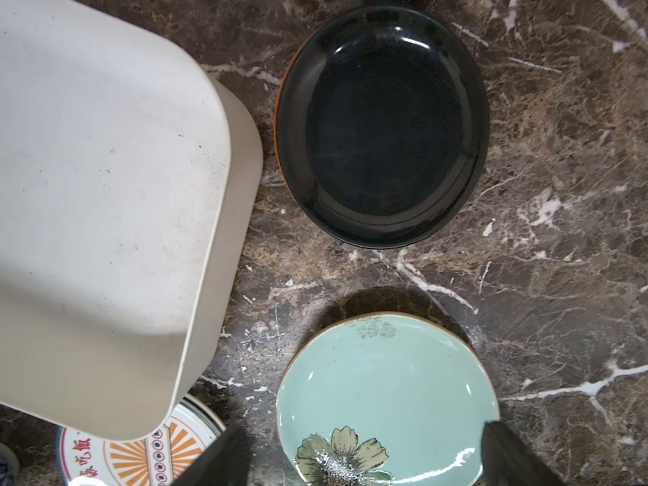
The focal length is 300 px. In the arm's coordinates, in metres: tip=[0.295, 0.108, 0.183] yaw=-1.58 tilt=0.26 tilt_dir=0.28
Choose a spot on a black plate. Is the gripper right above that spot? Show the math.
Black plate: at (384, 126)
Spot straight below the gripper: (378, 282)
Gap right in the image ≈ 0.003 m
Gap up in the image ≈ 0.117 m
Image right, in the arm's axes = (cos(yaw), sin(yaw)) = (cos(-1.58), sin(-1.58)) = (-0.009, -1.000)
Image up, in the arm's axes = (-sin(yaw), cos(yaw)) = (1.000, -0.009)
Move = gap right · image right + gap up · image up = 0.003 · (-0.009, -1.000) + 0.117 · (1.000, -0.009) = (0.117, -0.004) m
Goal = tip + move = (0.295, 0.108) + (0.117, -0.004) = (0.412, 0.104) m
Distance to move = √(0.117² + (-0.004)²) = 0.117 m
Lined up (within 0.02 m)? 0.117 ≥ 0.02, so no
